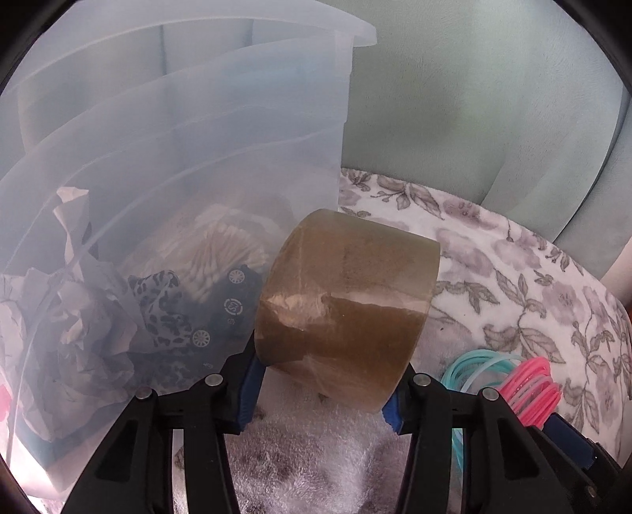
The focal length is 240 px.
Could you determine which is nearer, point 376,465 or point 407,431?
point 407,431

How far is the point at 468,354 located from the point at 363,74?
0.241 meters

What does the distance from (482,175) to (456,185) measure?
3.4 cm

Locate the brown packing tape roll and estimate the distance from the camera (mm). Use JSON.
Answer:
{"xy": [347, 304], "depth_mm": 68}

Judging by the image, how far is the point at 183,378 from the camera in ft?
0.342

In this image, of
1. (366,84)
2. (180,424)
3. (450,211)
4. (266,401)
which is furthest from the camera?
(450,211)

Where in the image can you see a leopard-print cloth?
[162,304]

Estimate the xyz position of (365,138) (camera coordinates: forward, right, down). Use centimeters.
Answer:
(22.9, 5.4, -14.3)

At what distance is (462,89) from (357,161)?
5.90 inches

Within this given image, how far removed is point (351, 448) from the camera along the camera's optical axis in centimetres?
10.1

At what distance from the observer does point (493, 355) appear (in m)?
0.125

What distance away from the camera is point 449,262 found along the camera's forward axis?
18.3cm

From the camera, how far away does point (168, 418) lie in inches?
2.38

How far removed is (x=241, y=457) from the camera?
98mm

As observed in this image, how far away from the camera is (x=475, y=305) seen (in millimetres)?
153

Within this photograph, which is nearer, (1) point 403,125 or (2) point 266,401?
(2) point 266,401

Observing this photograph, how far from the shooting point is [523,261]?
7.00 inches

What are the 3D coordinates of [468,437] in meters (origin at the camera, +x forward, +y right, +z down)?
(0.054, 0.051, 0.054)

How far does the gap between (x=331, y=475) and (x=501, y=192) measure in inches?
10.85
